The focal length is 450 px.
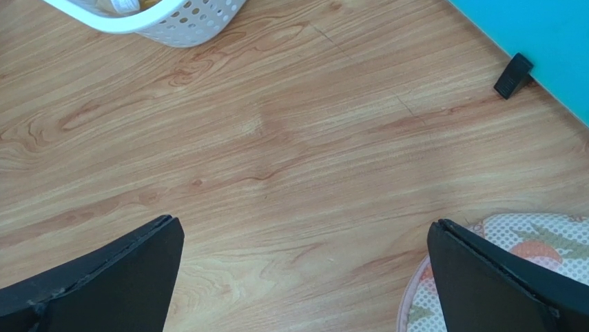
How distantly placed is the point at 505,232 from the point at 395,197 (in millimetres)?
77

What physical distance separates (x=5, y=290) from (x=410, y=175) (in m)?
0.266

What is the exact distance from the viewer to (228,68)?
0.383 m

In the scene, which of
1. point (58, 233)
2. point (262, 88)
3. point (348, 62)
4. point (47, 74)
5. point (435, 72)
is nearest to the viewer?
point (435, 72)

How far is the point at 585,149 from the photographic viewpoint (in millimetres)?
277

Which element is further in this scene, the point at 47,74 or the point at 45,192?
the point at 47,74

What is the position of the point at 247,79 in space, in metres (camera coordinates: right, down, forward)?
(-0.039, -0.072, 0.374)

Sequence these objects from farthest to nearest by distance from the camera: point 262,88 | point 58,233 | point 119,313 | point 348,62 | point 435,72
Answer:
point 58,233
point 262,88
point 348,62
point 435,72
point 119,313

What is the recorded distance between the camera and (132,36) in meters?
0.428

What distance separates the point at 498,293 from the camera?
0.092 metres

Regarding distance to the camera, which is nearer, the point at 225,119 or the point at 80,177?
the point at 225,119

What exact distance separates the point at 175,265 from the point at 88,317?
5.8cm

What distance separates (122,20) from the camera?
0.314 m

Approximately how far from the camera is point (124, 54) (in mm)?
427

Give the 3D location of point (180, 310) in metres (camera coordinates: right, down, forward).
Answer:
(-0.091, 0.116, 0.354)

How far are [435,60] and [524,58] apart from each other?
2.57 inches

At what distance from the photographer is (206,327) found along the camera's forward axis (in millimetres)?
343

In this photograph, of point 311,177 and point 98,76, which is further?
point 98,76

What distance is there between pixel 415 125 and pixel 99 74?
304mm

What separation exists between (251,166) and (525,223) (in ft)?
0.659

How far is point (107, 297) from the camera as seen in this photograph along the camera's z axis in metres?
0.098

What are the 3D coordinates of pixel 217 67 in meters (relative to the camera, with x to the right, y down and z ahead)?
(-0.066, -0.084, 0.387)

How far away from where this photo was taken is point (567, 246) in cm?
25.0
